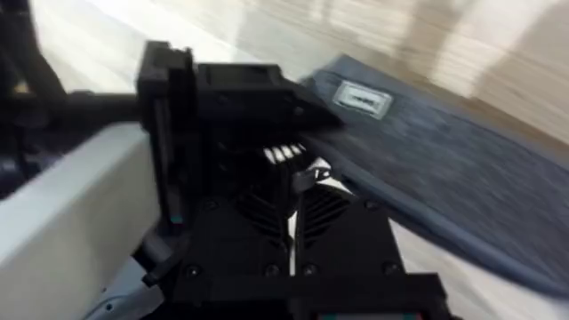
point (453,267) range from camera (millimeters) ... 302
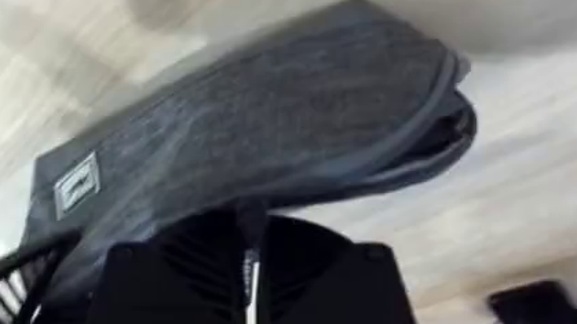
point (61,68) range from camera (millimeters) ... 259
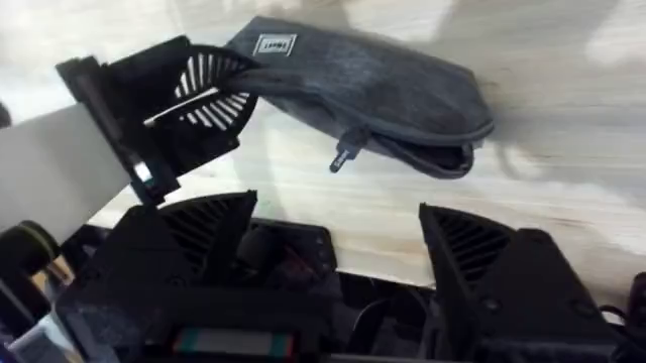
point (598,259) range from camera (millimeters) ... 344
